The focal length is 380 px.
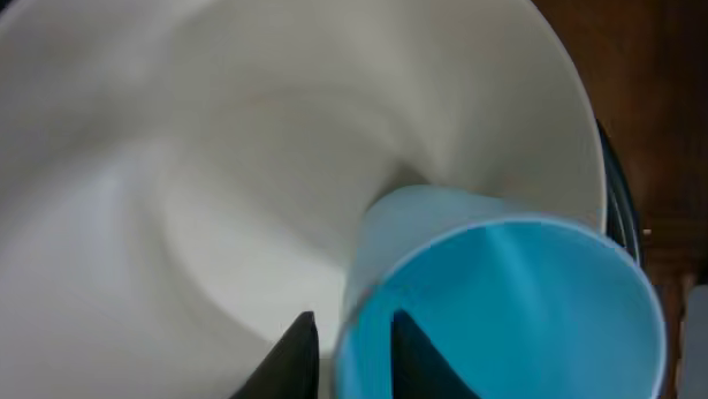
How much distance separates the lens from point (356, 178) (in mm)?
165

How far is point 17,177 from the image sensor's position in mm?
103

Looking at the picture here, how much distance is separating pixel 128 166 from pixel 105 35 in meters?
0.046

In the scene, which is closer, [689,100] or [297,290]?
[297,290]

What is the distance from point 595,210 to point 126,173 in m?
0.179

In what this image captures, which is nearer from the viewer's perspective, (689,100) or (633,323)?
(633,323)

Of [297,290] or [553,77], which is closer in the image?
[553,77]

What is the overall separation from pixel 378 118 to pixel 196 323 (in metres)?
0.115

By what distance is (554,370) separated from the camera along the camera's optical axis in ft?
0.382

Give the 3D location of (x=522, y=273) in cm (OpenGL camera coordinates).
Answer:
(6.2, -2.8, -13.8)

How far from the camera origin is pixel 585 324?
114mm

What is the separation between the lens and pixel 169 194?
0.145 m

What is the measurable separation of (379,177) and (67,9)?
11.7 centimetres

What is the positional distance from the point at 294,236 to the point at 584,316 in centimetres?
11.1

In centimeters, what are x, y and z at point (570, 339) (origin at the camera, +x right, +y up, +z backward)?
(6.8, -4.4, -11.7)

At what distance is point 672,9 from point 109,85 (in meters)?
0.268

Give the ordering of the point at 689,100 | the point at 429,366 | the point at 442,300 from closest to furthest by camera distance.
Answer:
the point at 429,366 → the point at 442,300 → the point at 689,100

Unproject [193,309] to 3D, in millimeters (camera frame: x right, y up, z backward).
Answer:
(-66, -45, -155)

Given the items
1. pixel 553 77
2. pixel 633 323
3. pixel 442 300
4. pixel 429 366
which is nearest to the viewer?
pixel 429 366

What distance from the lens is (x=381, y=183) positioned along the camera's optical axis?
16.8 cm

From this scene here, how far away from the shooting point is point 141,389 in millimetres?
142

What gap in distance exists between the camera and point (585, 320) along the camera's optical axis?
0.114 metres

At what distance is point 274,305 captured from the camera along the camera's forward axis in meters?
0.167
